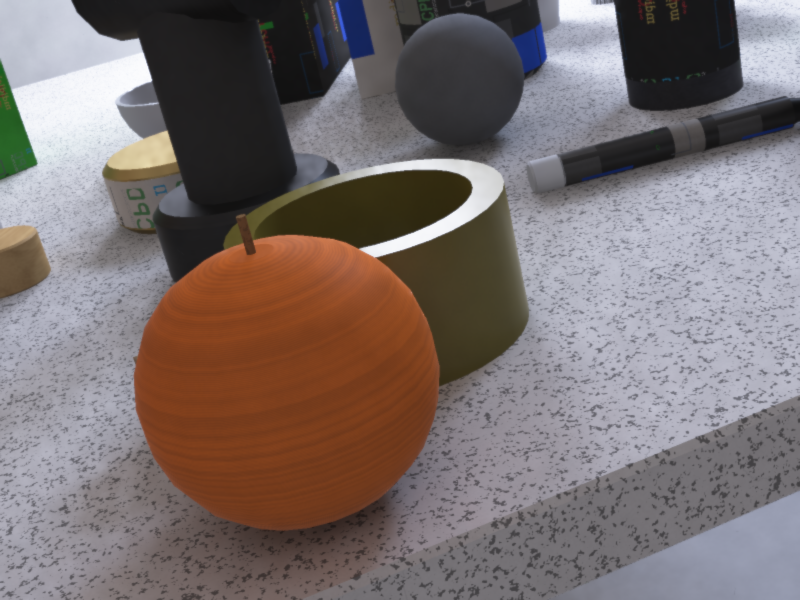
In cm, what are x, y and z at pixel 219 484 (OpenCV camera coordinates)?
(-4.4, 4.5, 28.2)

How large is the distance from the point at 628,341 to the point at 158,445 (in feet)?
0.512

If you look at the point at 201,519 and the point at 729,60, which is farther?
the point at 729,60

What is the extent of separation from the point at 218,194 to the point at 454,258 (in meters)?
0.159

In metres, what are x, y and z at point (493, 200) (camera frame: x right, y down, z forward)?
(0.030, -0.032, 0.373)

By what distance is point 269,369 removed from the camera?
0.272m

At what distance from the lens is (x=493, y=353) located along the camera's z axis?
0.377 meters

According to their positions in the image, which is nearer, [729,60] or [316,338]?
[316,338]

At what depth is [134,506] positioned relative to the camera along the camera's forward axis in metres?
0.343

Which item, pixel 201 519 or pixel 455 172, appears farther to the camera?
pixel 455 172

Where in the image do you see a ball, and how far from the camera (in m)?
[459,79], 0.569 m

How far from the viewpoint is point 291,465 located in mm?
275

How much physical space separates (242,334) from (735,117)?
1.026 ft

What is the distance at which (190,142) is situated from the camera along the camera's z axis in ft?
1.570

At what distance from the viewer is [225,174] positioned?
0.480 m

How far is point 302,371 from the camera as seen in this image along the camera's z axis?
0.892ft

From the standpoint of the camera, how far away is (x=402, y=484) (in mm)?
321

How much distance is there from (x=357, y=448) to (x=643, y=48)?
0.366 meters
